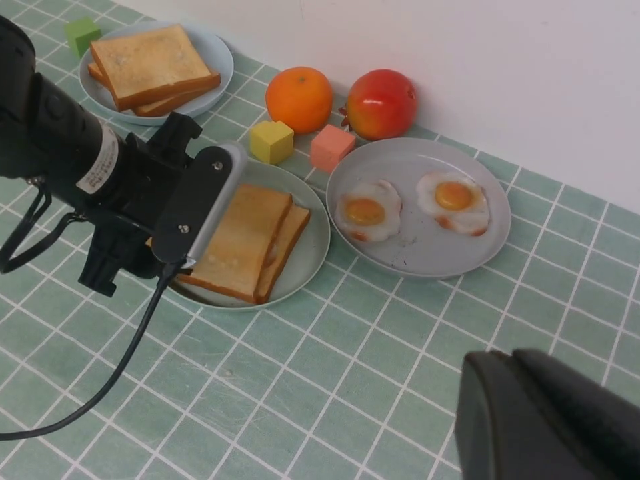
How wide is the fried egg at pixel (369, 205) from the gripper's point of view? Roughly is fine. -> 0.07 m
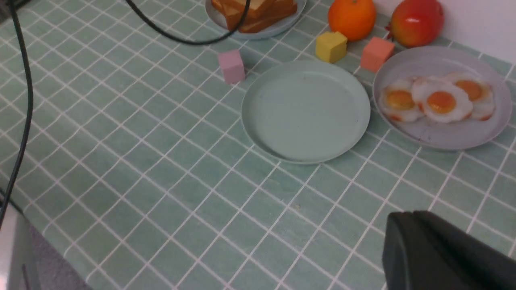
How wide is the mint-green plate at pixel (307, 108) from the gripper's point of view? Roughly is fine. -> 0.19 m
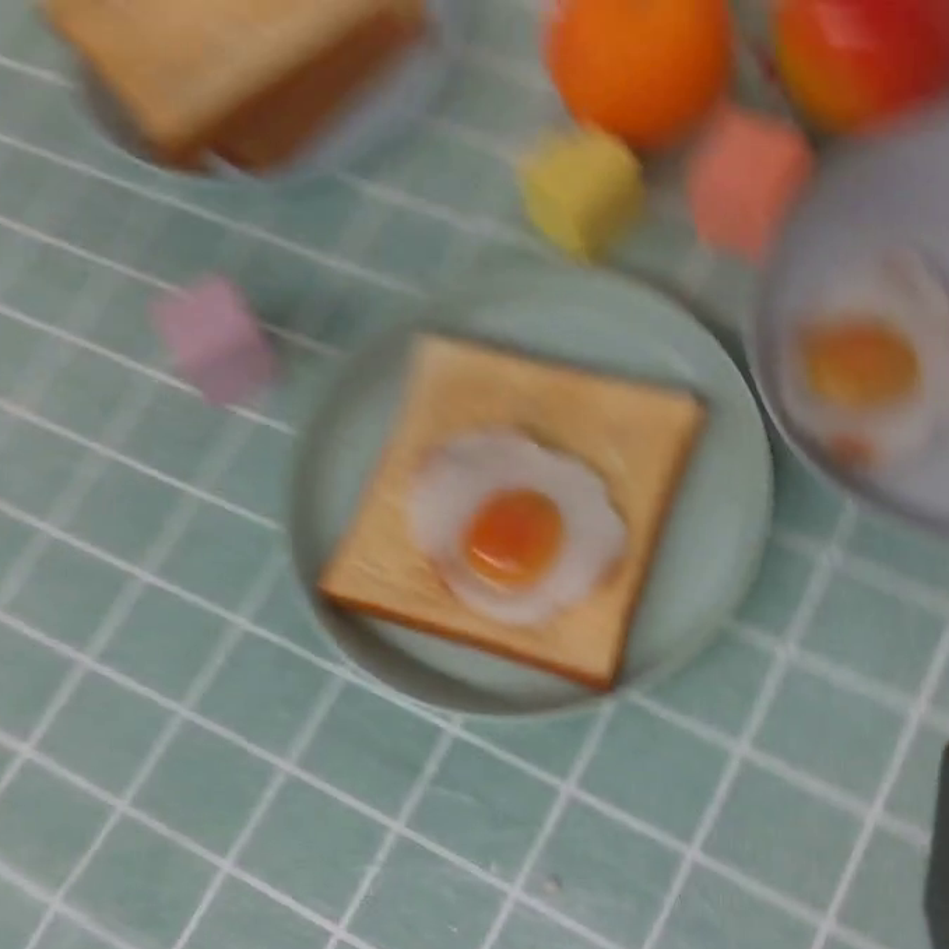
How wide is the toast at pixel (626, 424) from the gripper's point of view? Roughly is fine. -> 0.11 m
